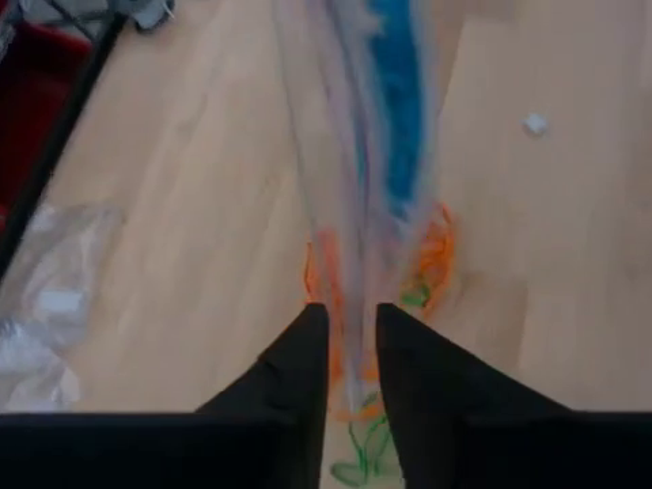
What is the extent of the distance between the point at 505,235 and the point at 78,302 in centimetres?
40.1

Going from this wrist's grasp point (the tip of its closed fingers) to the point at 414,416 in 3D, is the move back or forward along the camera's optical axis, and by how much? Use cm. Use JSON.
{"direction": "back", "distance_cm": 3.1}

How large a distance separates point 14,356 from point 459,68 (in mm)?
520

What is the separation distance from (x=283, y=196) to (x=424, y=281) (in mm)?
153

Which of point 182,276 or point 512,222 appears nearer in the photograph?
point 512,222

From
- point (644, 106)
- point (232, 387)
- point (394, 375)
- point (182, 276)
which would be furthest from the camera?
point (182, 276)

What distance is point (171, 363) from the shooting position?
0.375m

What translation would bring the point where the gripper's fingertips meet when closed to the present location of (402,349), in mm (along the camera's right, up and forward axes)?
(7, 0, -27)

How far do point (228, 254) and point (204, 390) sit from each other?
117 mm

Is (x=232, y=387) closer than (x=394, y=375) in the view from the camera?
Yes

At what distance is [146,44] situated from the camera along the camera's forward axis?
1.870 feet

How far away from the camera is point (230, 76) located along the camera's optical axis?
0.481m

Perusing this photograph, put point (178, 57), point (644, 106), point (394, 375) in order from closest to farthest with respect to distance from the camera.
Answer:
point (394, 375) < point (644, 106) < point (178, 57)

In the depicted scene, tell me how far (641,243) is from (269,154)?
299 millimetres

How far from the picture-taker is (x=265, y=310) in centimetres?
35.8

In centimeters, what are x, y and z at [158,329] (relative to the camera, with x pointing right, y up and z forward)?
(-15.2, -7.7, 39.3)

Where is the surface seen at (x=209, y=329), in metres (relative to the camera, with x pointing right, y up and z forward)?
(-0.099, -0.072, 0.371)

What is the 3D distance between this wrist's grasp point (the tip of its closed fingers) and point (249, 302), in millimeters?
268

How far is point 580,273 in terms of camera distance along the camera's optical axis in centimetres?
28.0

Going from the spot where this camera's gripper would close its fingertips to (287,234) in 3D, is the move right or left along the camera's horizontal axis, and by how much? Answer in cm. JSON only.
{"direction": "left", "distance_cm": 4.1}

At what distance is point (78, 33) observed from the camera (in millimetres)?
1313

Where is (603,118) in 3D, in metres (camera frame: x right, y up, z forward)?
(0.194, 0.088, 0.310)

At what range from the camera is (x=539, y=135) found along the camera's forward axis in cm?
32.3

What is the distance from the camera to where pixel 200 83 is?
497 millimetres

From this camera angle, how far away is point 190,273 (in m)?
0.402

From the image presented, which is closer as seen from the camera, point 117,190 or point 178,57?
point 117,190

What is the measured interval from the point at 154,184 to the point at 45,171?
0.627ft
